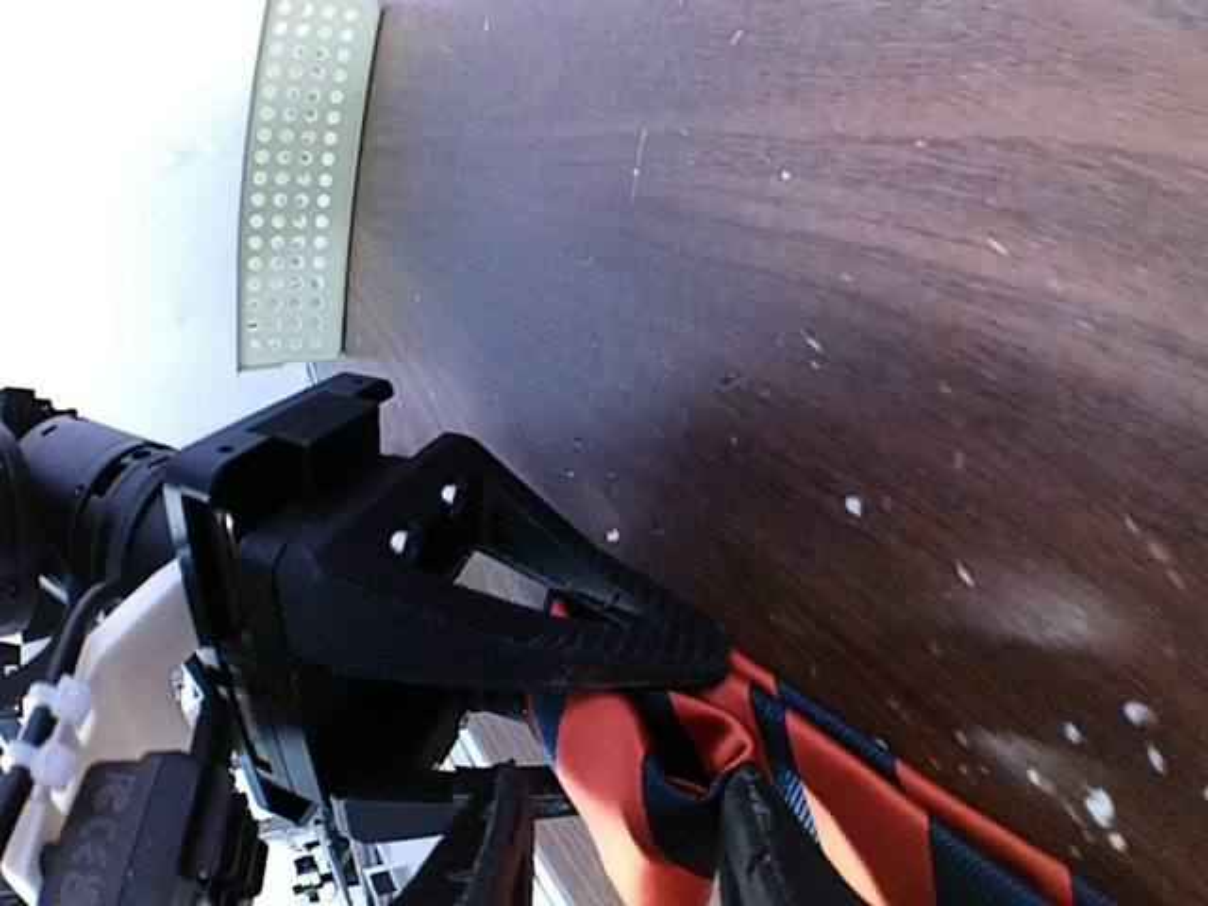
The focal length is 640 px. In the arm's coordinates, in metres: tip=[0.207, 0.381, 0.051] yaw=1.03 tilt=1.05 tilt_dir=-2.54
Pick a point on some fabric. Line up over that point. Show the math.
Fabric: at (644, 759)
Where the gripper would land: (623, 791)
Gap right in the image ≈ -0.005 m (measured in the arm's xy plane; from this camera angle, the point appears right of the landing spot)
Gap up in the image ≈ 0.001 m
Image right, in the arm's axes = (cos(yaw), sin(yaw)) = (cos(1.03), sin(1.03)) = (0.515, 0.857)
Image up, in the arm's axes = (-sin(yaw), cos(yaw)) = (-0.857, 0.515)
Move = gap right × image right + gap up × image up = -0.005 × (0.515, 0.857) + 0.001 × (-0.857, 0.515) = (-0.003, -0.004) m
Goal = tip + move = (0.207, 0.381) + (-0.003, -0.004) = (0.204, 0.377) m
Distance to move = √((-0.003)² + (-0.004)²) = 0.005 m
Lined up already (within 0.02 m)? 0.005 < 0.02, so yes
